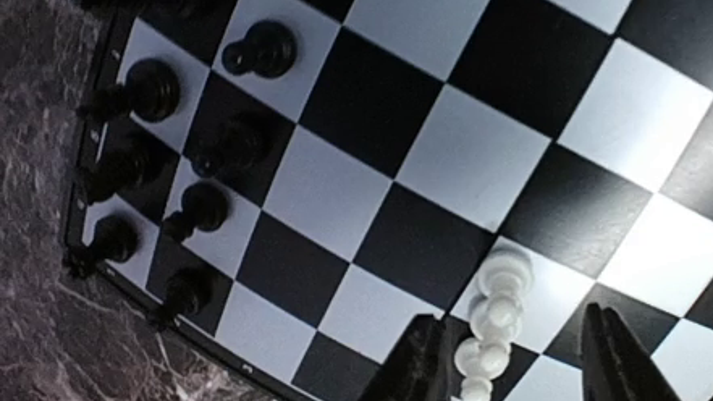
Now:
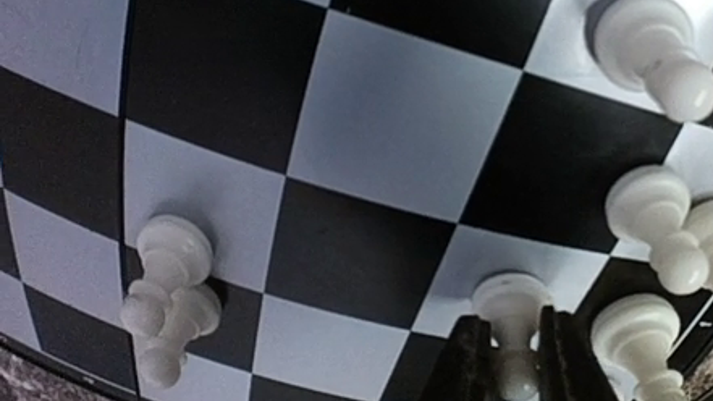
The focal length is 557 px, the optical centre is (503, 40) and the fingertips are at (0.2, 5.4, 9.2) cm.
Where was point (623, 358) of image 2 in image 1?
out of view
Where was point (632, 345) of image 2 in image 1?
out of view
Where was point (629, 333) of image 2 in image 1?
out of view
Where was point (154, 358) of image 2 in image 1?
[480, 386]
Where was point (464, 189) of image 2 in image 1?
[692, 299]
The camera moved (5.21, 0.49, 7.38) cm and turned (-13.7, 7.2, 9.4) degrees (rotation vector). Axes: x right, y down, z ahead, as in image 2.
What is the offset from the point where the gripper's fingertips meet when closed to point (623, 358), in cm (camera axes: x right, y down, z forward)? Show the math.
Match in image 1: out of view, so can't triangulate
Estimated depth ≈ 10.0 cm
Right of the camera ≈ 2.5 cm
Down from the camera ≈ 6.5 cm
From the fingertips = (right, down, depth) − fingertips = (2.5, 6.5, 10.0) − (0.2, 5.4, 9.2) = (2.3, 1.1, 0.8) cm
Would the fingertips close on that exact spot? maybe
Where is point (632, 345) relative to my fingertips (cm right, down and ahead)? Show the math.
Match in image 1: out of view, so can't triangulate
Estimated depth ≈ 10.0 cm
Right of the camera ≈ 2.6 cm
Down from the camera ≈ 6.2 cm
From the fingertips = (right, down, depth) − fingertips = (2.6, 6.2, 10.0) − (0.2, 5.4, 9.2) = (2.4, 0.8, 0.8) cm
Would the fingertips close on that exact spot? maybe
